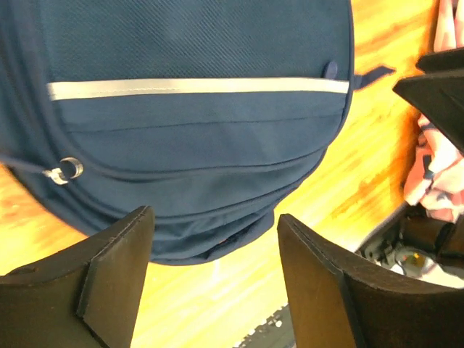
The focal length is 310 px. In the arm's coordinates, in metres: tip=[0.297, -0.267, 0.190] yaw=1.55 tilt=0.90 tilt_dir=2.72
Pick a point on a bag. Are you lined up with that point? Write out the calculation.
Bag: at (164, 104)
Where the gripper would land if lowered vertically: (166, 196)
Offset right in the picture ≈ -0.007 m
Offset up in the picture ≈ 0.060 m
Picture right, in the arm's axes = (cos(yaw), sin(yaw)) = (cos(1.55), sin(1.55)) = (0.021, 1.000)
Picture up, in the arm's axes = (-sin(yaw), cos(yaw)) = (-1.000, 0.021)
Move = offset right × picture right + offset up × picture up = -0.007 × (0.021, 1.000) + 0.060 × (-1.000, 0.021) = (-0.060, -0.006) m
Goal = tip + move = (0.297, -0.267) + (-0.060, -0.006) = (0.237, -0.273) m
Length of the move = √((-0.060)² + (-0.006)²) = 0.060 m
Lined up (within 0.02 m)? 0.060 ≥ 0.02, so no
